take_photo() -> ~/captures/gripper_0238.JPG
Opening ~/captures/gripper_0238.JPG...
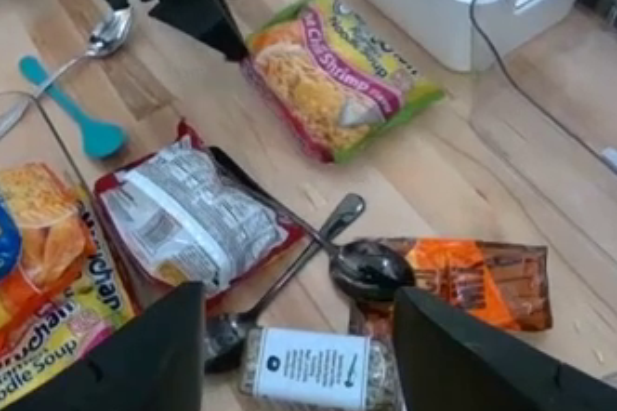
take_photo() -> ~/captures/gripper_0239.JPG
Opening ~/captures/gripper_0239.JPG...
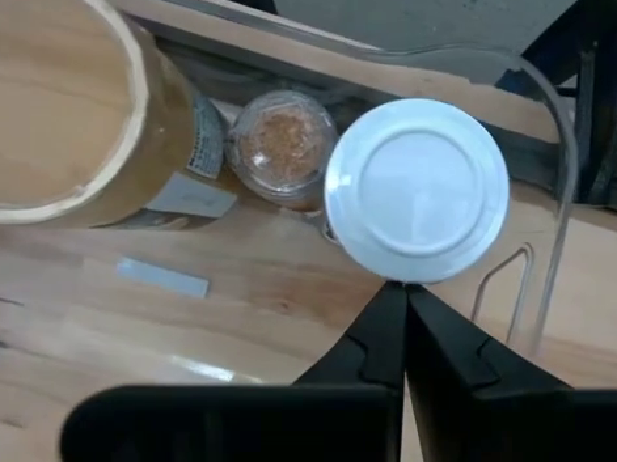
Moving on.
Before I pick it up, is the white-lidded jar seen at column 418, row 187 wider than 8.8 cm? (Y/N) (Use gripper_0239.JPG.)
N.
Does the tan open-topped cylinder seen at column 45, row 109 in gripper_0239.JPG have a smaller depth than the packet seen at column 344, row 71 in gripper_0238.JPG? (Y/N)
Y.
